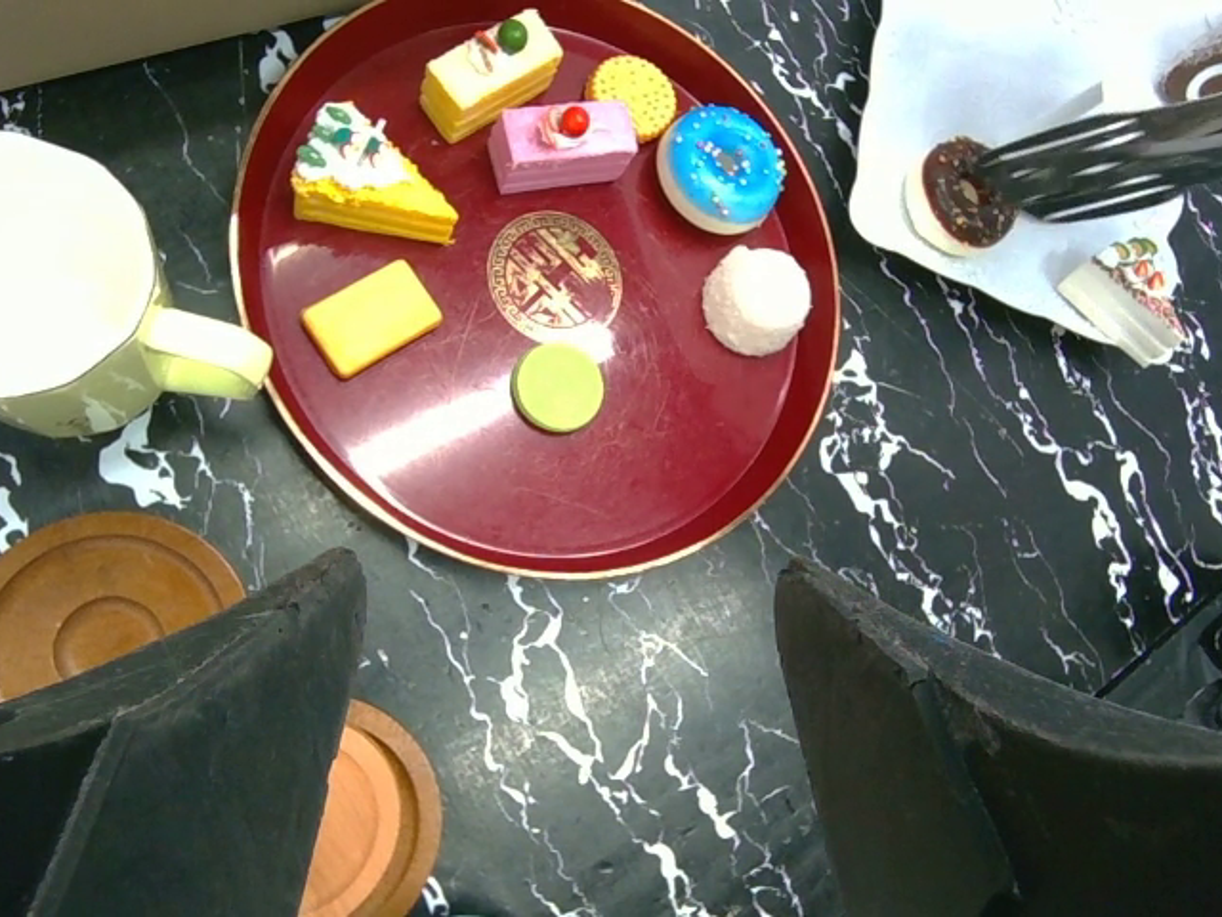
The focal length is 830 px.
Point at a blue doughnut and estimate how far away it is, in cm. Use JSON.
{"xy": [720, 157], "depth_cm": 42.3}
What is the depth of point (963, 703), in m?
0.08
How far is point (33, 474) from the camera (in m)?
0.34
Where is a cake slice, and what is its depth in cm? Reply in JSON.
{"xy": [359, 186], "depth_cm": 35.6}
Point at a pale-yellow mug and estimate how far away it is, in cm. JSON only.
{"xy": [6, 297], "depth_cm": 24.2}
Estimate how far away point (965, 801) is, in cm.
7.7
